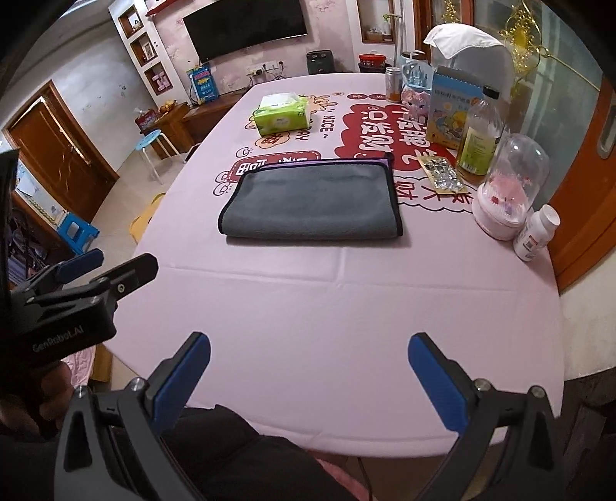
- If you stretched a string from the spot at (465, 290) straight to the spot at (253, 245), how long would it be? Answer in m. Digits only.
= 0.342
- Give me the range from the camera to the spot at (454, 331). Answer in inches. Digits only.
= 10.4
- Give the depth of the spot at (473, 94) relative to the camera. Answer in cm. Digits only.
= 28.8
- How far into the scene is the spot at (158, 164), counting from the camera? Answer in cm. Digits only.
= 218.8
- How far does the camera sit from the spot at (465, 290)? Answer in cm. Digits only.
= 28.8
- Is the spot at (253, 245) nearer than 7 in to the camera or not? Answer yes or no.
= No
